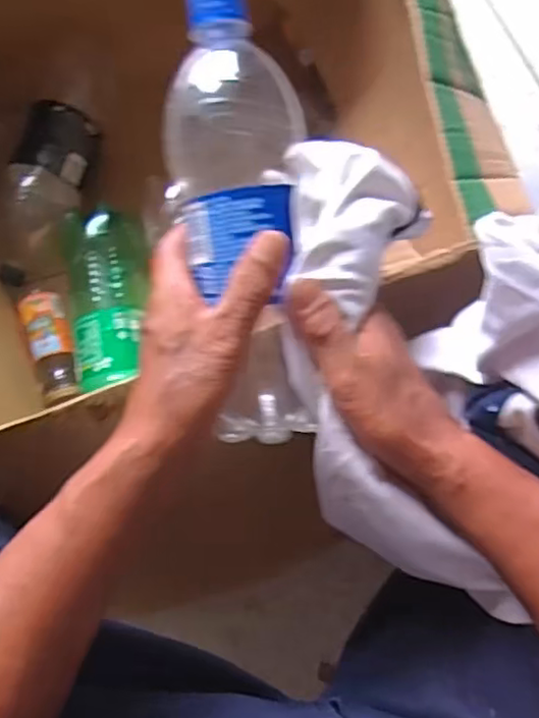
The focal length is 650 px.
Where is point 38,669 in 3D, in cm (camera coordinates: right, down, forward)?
(-11.0, 14.8, 29.1)

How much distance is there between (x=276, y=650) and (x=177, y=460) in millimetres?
515

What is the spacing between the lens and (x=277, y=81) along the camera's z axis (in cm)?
38.5

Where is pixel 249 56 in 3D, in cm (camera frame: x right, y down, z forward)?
(-1.2, -17.1, 38.7)

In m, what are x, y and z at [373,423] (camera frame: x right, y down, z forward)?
(0.056, 0.035, 0.349)

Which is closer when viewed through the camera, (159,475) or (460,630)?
(159,475)

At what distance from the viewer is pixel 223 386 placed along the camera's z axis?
1.112ft

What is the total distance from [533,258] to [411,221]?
0.104 meters

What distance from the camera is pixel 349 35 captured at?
812 millimetres

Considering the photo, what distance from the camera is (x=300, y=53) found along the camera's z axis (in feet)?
2.946

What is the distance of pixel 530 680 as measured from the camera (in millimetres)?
378

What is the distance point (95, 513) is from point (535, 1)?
1.042 meters

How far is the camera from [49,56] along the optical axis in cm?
85.9

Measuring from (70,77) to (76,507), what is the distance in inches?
28.99

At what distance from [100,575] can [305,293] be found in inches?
7.16

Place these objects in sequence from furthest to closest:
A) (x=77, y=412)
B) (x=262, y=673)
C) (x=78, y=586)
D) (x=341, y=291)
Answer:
(x=262, y=673) → (x=77, y=412) → (x=341, y=291) → (x=78, y=586)

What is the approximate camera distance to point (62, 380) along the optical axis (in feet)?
2.571

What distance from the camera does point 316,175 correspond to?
0.401m

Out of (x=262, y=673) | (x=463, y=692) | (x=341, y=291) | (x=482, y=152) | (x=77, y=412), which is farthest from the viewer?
(x=262, y=673)

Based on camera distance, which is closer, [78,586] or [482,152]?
[78,586]

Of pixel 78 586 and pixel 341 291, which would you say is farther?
pixel 341 291

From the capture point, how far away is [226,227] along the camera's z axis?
366mm

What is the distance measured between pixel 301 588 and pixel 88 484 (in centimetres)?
51.8
